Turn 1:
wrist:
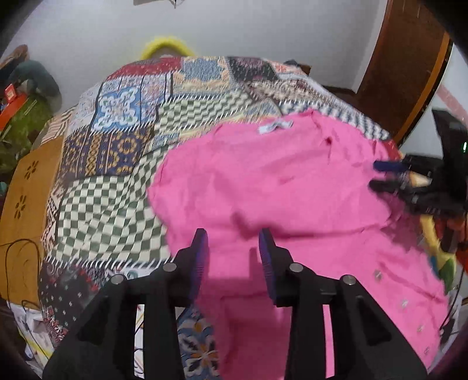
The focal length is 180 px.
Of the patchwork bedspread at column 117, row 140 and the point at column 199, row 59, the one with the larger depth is the point at column 199, row 59.
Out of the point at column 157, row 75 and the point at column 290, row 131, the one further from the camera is the point at column 157, row 75.
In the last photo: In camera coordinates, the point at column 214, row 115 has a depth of 33.2 cm.
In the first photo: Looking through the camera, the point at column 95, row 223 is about 21.7 cm away.
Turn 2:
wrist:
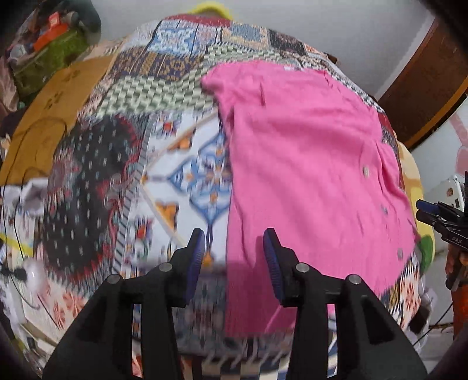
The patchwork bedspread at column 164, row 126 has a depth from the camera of 21.2 cm.
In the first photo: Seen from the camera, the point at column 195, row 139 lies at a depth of 23.7 cm.
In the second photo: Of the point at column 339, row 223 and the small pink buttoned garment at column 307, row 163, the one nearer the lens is the point at column 339, row 223.
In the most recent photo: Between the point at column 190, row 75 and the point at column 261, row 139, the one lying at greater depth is the point at column 190, row 75.
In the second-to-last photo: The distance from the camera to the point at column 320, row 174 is 18.0 cm.
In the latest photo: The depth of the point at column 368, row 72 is 128.4 cm.
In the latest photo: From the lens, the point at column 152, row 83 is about 32.3 cm away.
